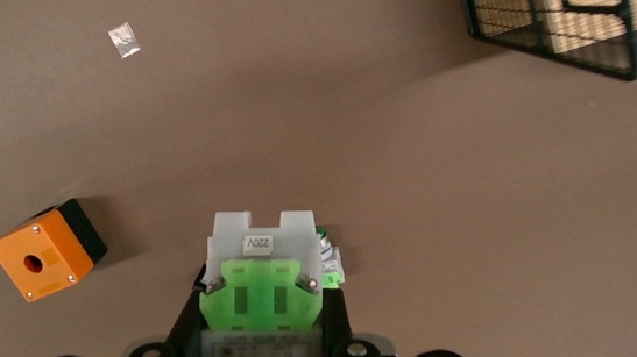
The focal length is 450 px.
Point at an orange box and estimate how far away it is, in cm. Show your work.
Location: (50, 254)
Edges: (30, 220), (70, 285)
Apparent span = √((70 - 30)² + (285 - 220)²) = 76 px
Actual span ≈ 8.1 cm
Depth = focal length · actual span / apparent span = 450 · 8.1 / 76 = 48.0 cm
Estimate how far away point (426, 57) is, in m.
0.424
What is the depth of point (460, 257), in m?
0.483
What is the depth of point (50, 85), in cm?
47.6
